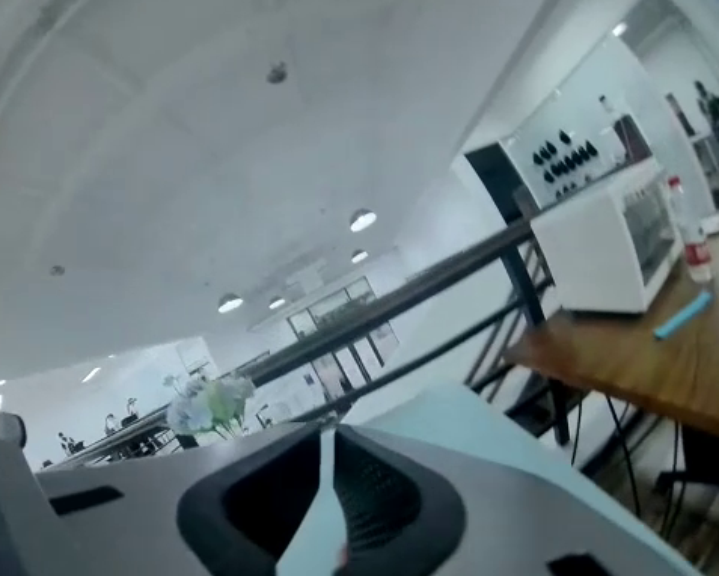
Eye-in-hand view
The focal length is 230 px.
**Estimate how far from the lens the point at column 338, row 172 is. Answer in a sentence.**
Its depth is about 13.5 feet.

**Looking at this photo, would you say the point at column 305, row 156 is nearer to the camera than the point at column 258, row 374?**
No

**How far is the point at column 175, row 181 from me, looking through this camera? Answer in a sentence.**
The point at column 175, row 181 sits about 7.5 feet away.

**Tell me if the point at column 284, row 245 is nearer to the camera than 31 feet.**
Yes

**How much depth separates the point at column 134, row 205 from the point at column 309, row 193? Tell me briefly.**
Just about 7.1 feet.

